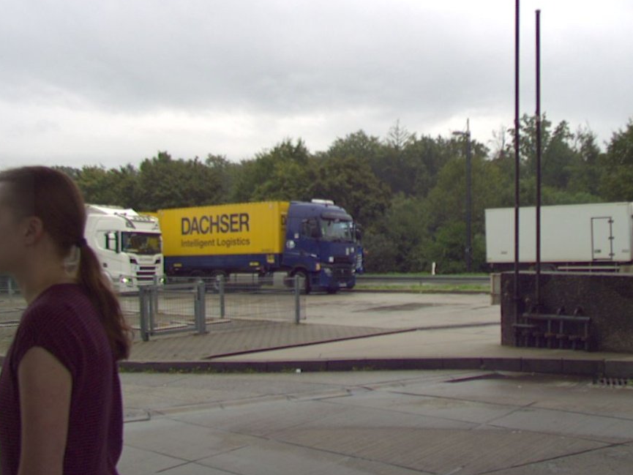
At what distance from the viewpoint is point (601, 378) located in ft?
29.0

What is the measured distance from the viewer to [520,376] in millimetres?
9106

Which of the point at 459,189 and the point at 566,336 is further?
the point at 459,189

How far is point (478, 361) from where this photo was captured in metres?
9.33

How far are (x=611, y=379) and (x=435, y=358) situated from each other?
2225 millimetres

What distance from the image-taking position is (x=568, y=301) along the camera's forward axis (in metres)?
9.97

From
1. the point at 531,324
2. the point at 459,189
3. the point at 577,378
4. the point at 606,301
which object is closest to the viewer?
the point at 577,378

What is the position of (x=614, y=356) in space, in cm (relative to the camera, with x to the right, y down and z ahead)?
(389, 151, 928)

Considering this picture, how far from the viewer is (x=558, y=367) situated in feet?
29.9

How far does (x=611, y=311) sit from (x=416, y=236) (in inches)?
1721

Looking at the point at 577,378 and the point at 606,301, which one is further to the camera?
the point at 606,301

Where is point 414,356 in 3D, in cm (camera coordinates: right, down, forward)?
(134, 156, 980)

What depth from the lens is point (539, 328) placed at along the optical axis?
10.1 m

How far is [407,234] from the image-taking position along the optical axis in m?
53.6

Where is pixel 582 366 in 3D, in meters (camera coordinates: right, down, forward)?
(3.37, 1.58, 9.03)

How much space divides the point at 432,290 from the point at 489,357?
21.7m

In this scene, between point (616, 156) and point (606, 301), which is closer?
point (606, 301)

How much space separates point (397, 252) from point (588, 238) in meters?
18.6

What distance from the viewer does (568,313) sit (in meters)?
9.95

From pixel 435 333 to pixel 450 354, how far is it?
3158mm

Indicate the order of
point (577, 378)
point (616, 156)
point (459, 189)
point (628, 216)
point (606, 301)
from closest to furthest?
1. point (577, 378)
2. point (606, 301)
3. point (628, 216)
4. point (616, 156)
5. point (459, 189)

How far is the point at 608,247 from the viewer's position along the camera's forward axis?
3510cm

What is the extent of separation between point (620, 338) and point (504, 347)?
171 centimetres
